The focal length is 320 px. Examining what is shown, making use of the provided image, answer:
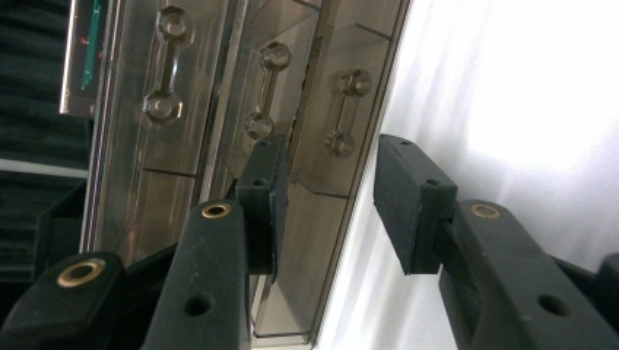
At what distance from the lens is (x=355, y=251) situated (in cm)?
14.7

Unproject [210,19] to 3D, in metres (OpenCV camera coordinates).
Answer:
(-0.033, -0.053, 0.107)

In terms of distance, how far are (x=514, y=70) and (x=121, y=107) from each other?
0.397 feet

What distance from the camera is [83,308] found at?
0.154 feet

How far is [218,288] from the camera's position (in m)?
0.050

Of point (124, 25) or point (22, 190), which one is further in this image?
point (22, 190)

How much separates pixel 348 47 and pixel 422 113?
0.040 m

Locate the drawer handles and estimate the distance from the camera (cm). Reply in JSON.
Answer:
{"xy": [340, 110], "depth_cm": 13.3}

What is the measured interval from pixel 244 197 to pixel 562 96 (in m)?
0.081

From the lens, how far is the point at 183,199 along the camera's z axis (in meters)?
0.120

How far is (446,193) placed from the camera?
7.1 centimetres

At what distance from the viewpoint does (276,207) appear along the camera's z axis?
0.080 metres

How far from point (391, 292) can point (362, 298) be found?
2.0cm

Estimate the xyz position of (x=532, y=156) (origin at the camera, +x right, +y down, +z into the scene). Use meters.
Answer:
(0.057, -0.005, 0.081)

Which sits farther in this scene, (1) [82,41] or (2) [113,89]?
(1) [82,41]

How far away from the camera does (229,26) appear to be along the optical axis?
0.110 m

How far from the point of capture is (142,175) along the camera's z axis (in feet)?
0.369

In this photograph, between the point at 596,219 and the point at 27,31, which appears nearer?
the point at 596,219
